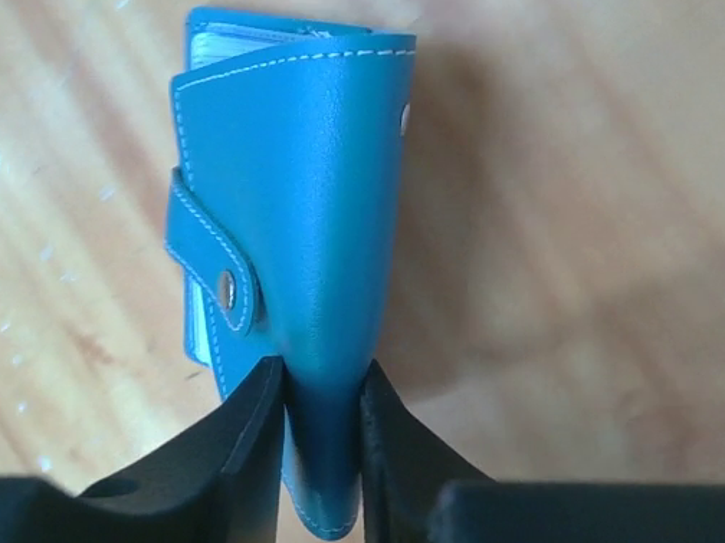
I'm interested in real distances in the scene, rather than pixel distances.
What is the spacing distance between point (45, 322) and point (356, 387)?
0.496 ft

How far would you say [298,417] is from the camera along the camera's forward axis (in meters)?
0.130

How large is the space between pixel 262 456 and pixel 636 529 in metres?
0.073

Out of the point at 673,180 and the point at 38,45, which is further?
the point at 38,45

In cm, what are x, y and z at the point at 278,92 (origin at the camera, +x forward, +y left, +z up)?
(11.4, 1.6, 3.3)

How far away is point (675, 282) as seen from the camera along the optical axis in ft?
0.440

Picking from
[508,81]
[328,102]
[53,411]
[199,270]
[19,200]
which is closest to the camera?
[328,102]

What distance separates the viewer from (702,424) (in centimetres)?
14.0

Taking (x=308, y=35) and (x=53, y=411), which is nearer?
(x=308, y=35)

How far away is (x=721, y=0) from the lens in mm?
118

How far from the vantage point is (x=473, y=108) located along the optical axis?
0.463 ft

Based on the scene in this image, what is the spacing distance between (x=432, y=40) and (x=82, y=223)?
12.9 centimetres

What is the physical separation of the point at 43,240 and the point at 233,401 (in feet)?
0.454

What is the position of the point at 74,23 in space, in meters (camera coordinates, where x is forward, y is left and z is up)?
(0.180, 0.084, 0.073)

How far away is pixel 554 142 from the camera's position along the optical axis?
5.36 inches

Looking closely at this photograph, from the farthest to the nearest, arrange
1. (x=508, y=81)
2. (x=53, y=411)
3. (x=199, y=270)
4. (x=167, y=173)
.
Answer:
(x=53, y=411) → (x=167, y=173) → (x=199, y=270) → (x=508, y=81)

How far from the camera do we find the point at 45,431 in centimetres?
24.4

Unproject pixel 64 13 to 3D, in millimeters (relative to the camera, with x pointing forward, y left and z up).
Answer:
(181, 88, 76)

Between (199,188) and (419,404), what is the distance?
3.20 inches

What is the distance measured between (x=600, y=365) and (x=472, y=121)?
0.064 meters

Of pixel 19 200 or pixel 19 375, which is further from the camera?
pixel 19 375

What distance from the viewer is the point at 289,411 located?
132 millimetres

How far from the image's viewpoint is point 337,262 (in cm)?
11.8
